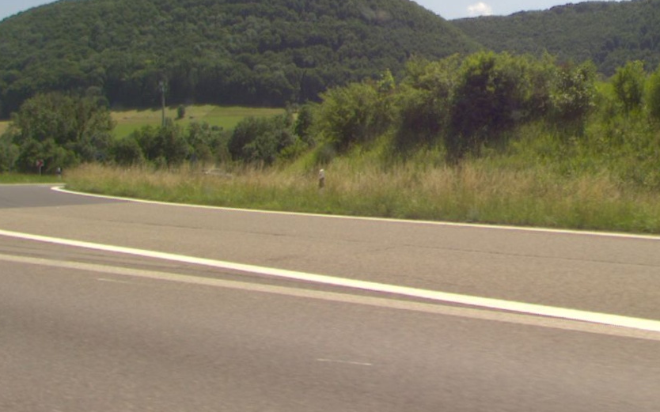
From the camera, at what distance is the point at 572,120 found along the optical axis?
29.3m

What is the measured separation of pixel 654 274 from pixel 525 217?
608cm

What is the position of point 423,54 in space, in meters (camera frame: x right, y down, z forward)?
(4.29, -6.64, 34.79)

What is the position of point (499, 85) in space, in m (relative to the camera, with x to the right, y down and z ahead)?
(6.88, -4.66, 30.58)

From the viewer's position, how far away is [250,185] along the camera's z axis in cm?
2227

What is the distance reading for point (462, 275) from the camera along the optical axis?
897 centimetres

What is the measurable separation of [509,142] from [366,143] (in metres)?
8.09

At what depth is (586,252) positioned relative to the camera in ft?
35.6

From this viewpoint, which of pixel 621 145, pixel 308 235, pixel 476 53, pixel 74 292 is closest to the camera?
pixel 74 292

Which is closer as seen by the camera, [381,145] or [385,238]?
[385,238]

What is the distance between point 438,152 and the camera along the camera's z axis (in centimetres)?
3096

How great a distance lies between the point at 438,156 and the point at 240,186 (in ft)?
35.6

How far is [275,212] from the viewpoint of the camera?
1935 cm

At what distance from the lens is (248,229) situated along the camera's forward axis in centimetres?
1516

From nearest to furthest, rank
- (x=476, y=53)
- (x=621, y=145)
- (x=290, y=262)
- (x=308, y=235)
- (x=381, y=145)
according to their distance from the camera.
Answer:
1. (x=290, y=262)
2. (x=308, y=235)
3. (x=621, y=145)
4. (x=476, y=53)
5. (x=381, y=145)

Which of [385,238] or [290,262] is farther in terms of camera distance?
[385,238]

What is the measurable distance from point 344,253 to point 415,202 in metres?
6.16

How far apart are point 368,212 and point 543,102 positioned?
15.0m

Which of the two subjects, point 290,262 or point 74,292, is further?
point 290,262

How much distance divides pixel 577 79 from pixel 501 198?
50.8 feet

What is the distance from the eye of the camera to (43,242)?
1328cm

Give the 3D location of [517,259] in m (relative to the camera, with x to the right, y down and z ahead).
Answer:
(2.51, 0.70, 10.26)

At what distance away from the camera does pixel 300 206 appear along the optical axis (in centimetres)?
1977
